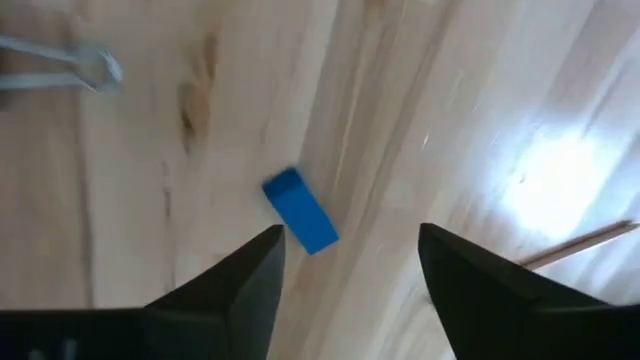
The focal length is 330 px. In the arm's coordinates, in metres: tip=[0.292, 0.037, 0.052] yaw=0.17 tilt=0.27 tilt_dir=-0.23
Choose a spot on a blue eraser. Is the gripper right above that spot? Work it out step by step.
Blue eraser: pixel (287, 193)
Spot straight below the gripper: (315, 161)
Gap right in the image ≈ -0.015 m
Gap up in the image ≈ -0.016 m
Image right, in the arm's axes = (cos(yaw), sin(yaw)) = (cos(0.17), sin(0.17)) = (0.986, 0.169)
Image up, in the arm's axes = (-sin(yaw), cos(yaw)) = (-0.169, 0.986)
Move = gap right × image right + gap up × image up = -0.015 × (0.986, 0.169) + (-0.016) × (-0.169, 0.986) = (-0.012, -0.018) m
New position = tip + move = (0.292, 0.037) + (-0.012, -0.018) = (0.280, 0.019) m
Length of the move = √((-0.012)² + (-0.018)²) = 0.022 m
Lined up (within 0.02 m)? 0.022 ≥ 0.02, so no
